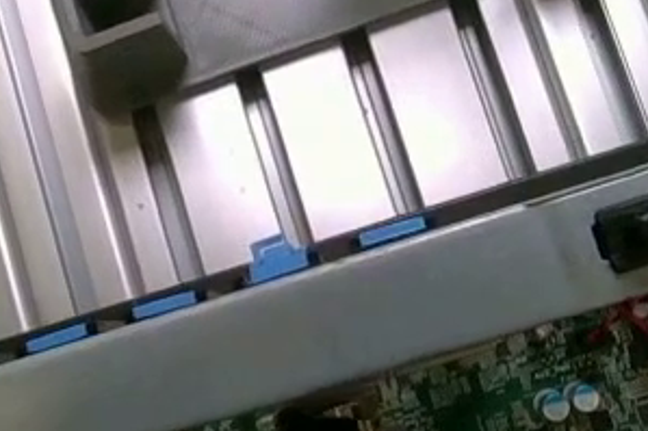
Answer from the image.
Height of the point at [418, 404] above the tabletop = 0.019 metres
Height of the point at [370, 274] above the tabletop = 0.171 metres
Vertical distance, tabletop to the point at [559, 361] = 0.020 metres
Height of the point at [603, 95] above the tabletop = 0.000 metres
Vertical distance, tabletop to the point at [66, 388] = 0.171 metres
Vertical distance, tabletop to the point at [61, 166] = 0.000 metres
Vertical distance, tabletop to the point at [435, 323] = 0.171 metres
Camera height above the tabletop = 0.292 metres
